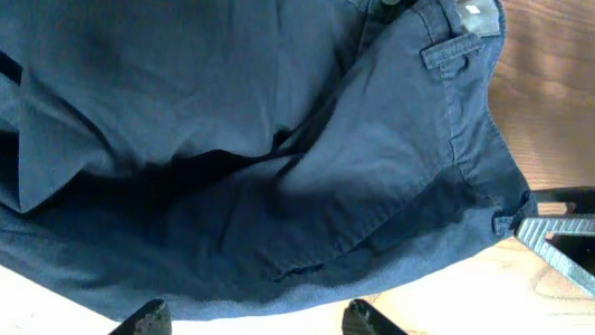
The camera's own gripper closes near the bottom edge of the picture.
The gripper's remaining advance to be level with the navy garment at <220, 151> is 19.1 cm.
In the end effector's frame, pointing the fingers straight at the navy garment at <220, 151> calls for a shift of 2.9 cm to the left and 2.3 cm down.
